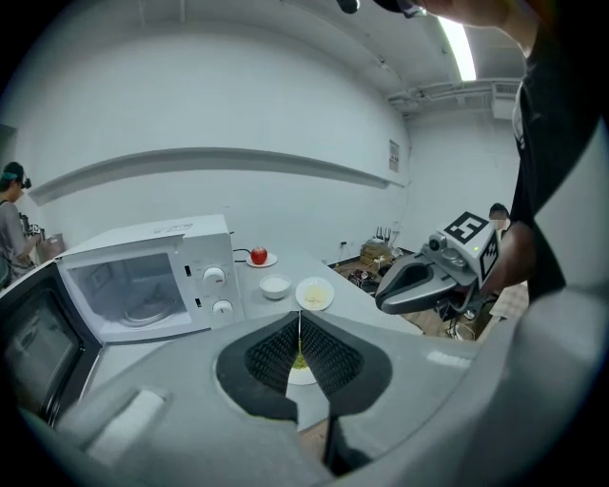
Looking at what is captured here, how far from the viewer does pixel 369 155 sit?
182.3 cm

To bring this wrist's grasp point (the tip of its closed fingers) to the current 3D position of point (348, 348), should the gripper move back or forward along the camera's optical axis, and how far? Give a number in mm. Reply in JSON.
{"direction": "back", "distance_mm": 52}

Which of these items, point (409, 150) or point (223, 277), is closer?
point (223, 277)

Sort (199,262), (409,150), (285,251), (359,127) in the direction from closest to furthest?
1. (199,262)
2. (285,251)
3. (359,127)
4. (409,150)

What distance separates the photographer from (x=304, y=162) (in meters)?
1.500

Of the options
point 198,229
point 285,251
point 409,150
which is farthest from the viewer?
point 409,150

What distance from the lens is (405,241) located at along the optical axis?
2.818m

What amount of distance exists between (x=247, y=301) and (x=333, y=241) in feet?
5.788

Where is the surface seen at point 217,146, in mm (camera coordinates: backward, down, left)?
(-950, -776, 683)

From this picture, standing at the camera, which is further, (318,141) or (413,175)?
(413,175)

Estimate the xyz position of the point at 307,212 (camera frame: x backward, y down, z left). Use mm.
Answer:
(-1701, -352, -77)

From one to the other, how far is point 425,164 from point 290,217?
304.3 centimetres

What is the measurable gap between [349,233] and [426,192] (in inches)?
78.48

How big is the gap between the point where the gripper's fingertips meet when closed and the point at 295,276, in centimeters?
48.2

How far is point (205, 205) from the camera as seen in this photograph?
1.141 m

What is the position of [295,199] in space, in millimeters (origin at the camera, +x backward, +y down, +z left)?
(-1573, -479, 66)

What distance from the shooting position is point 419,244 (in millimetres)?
2559

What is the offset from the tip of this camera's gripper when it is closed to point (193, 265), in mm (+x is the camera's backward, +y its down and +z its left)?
(-109, -11, 199)

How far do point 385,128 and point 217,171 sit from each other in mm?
2675

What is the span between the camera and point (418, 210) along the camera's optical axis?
2.509m

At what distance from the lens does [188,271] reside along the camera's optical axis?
0.240 m

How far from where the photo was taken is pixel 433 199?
86.57 inches

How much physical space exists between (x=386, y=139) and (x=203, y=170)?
2.749 m

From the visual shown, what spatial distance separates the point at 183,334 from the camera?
26.4 cm

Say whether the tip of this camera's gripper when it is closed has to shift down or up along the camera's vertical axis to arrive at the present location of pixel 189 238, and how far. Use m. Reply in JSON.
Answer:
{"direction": "up", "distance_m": 0.059}

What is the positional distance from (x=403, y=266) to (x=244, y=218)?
54.74 inches
